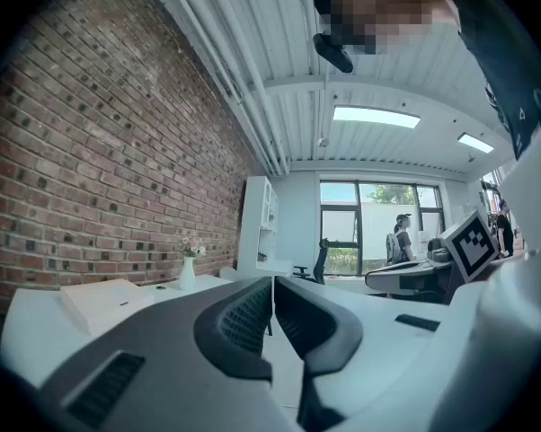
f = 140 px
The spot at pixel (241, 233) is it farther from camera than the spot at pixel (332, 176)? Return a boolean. false
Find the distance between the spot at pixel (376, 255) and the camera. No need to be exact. around 2.6 m
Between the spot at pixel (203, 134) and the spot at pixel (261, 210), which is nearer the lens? the spot at pixel (203, 134)
